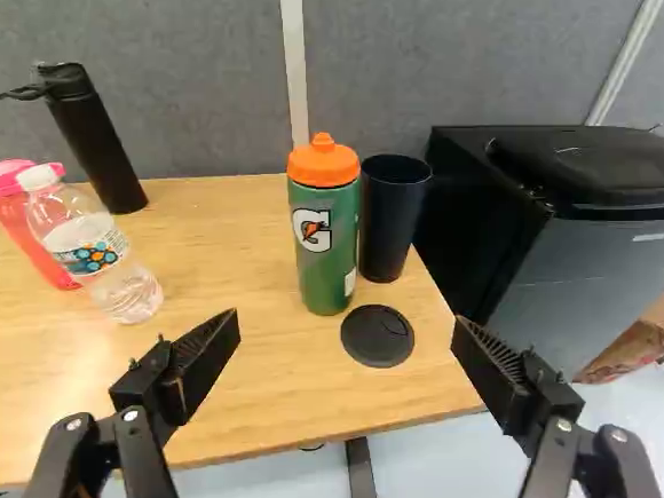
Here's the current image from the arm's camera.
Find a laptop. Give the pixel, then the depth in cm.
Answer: not in view
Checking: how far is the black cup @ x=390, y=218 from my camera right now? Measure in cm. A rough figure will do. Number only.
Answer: 32
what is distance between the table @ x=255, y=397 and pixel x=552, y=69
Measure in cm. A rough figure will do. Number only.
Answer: 94
